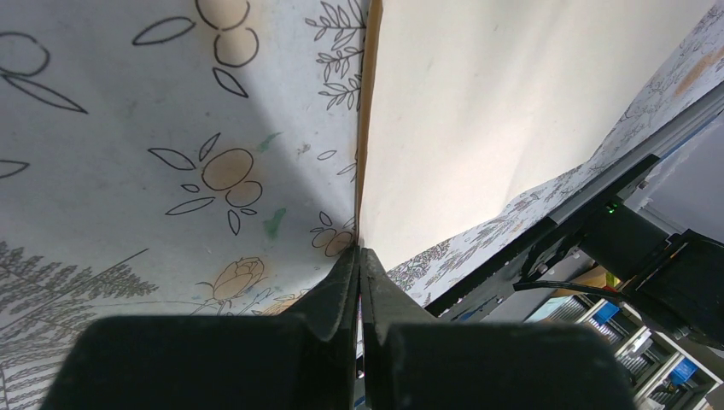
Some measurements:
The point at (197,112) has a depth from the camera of 0.075 metres.
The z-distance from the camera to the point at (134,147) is 0.072 metres.
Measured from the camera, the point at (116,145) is 0.070 metres away.
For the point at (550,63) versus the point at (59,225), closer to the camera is the point at (59,225).
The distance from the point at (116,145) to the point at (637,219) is 0.432 metres.
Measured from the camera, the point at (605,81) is 0.190 metres away.
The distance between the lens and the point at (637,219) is 0.361 metres.
